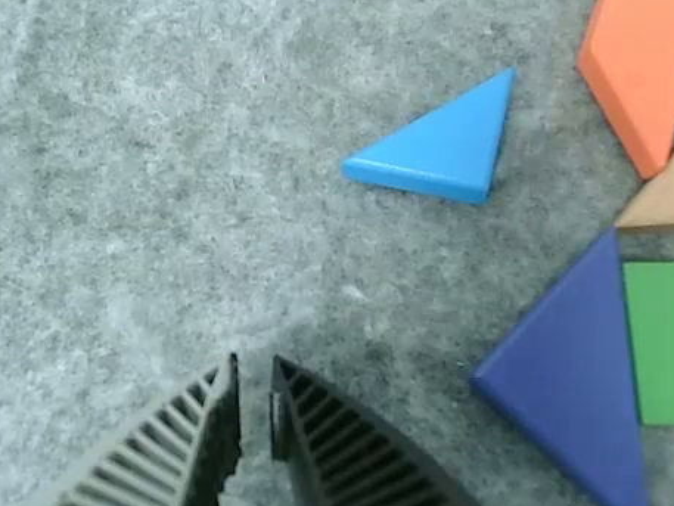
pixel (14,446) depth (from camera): 6 inches.
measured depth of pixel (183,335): 6 inches.
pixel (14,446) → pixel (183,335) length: 2 inches.
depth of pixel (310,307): 6 inches.
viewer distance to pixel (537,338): 6 inches.
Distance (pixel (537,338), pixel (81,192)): 4 inches.
